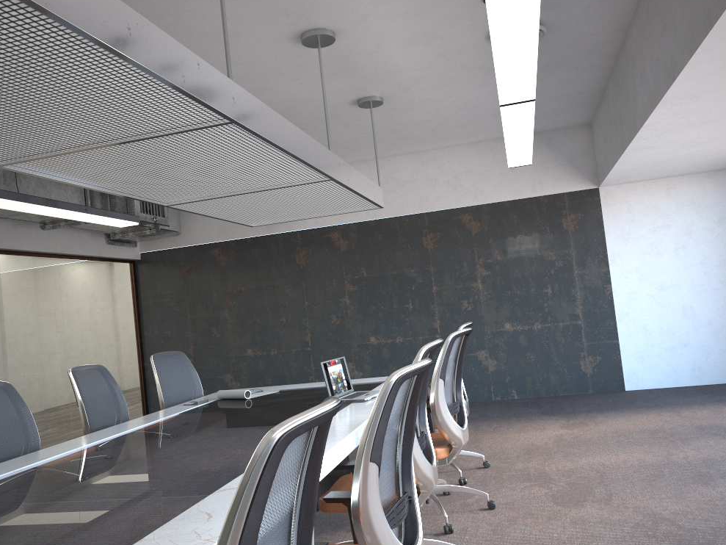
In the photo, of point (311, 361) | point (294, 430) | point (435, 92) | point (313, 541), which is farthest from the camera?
point (311, 361)

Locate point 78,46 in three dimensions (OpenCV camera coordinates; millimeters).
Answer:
(-936, -744, 2151)

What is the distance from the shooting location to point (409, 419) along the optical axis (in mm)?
2375

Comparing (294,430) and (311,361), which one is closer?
(294,430)

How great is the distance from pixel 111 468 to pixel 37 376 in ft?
17.2

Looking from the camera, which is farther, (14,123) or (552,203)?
(552,203)

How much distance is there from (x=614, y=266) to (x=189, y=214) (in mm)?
5887

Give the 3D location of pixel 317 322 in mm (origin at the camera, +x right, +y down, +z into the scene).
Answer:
(-627, 694, 8982)

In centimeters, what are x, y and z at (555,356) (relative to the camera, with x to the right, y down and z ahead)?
(243, 106, 821)

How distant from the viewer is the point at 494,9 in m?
2.52

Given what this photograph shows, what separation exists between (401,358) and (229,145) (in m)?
5.62

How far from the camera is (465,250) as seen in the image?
8522mm

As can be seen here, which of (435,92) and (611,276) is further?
(611,276)

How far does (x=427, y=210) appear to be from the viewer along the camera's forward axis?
8660 millimetres

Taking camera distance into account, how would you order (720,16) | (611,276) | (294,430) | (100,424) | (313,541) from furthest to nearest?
(611,276)
(100,424)
(720,16)
(313,541)
(294,430)

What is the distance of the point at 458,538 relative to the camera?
3.69 meters

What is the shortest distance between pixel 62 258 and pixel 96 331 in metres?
1.09

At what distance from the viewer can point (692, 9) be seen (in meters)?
3.48

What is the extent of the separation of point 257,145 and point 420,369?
1979mm

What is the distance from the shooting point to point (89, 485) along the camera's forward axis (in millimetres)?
2737

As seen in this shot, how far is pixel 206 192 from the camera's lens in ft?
15.5

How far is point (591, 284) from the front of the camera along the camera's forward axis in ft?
26.7

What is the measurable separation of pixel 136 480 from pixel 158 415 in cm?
208
